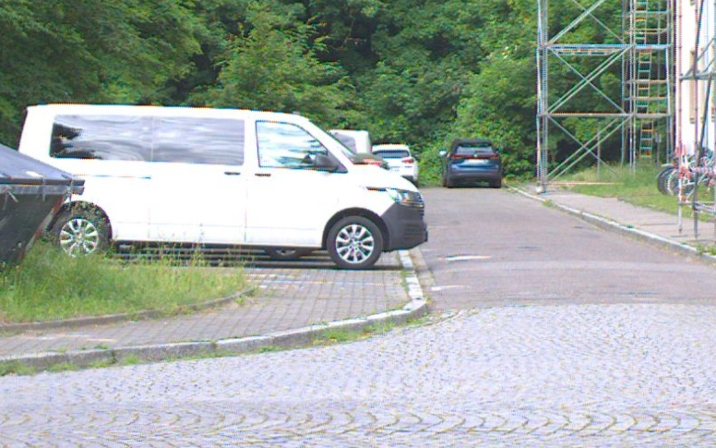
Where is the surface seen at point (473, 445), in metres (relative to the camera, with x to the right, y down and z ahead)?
(0.55, 1.06, 15.17)

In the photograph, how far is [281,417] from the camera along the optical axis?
16520mm

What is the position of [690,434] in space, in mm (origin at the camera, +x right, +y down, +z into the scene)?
(1667, 1047, 15830)

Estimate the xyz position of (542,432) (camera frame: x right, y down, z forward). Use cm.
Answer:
(92, 103, 1574)

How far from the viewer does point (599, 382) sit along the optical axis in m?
19.2

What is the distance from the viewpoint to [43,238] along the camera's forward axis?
87.7 feet

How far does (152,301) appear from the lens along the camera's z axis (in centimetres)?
2664

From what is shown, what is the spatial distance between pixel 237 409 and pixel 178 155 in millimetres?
22428

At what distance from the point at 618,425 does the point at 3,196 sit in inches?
410

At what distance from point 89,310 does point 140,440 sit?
10.5 metres

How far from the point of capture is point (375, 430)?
624 inches

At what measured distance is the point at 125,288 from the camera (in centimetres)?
2674

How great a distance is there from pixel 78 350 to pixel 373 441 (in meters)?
7.58

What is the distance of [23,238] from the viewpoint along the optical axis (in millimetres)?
26328

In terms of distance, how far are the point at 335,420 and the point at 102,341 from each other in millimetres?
7669

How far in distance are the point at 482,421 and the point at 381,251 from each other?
22.7 m

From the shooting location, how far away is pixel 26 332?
24.7 m

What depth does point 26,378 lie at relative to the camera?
20.2 meters
